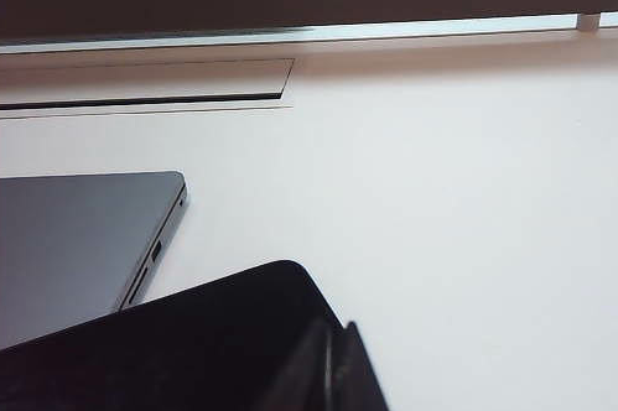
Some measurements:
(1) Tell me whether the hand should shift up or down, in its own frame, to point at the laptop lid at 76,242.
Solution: Down
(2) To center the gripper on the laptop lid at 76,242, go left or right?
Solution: Left
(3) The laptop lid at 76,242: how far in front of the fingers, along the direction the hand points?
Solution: About 177 millimetres
